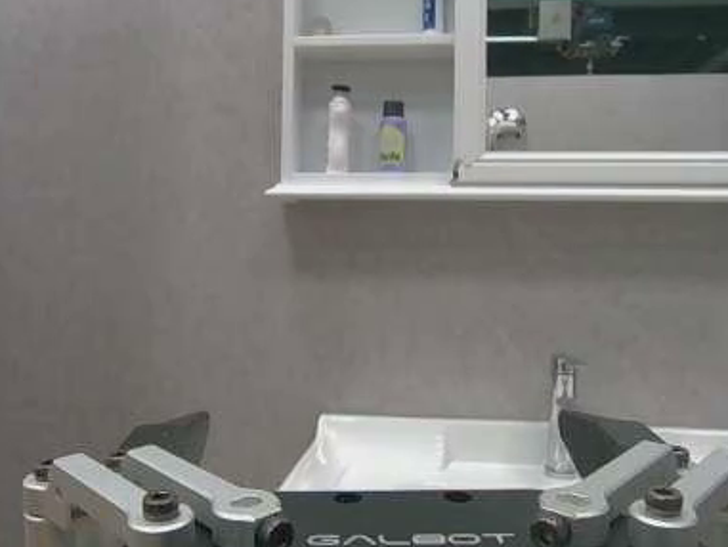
Pixel (432, 393) has a depth from the camera of 38.0 cm.
From the lens, pixel (681, 182) is about 34.3 cm away.
The picture puts pixel (704, 125) at a depth of 34.4 cm.
Pixel (707, 316) appears at a camera distance of 36.4 cm.
Given pixel (448, 18) and pixel (54, 234), the farther one from the lens is pixel (54, 234).
The distance separating pixel (681, 182) and pixel (180, 251) is roughly 24.8 cm.
The scene depth at pixel (180, 251) is 39.5 cm.
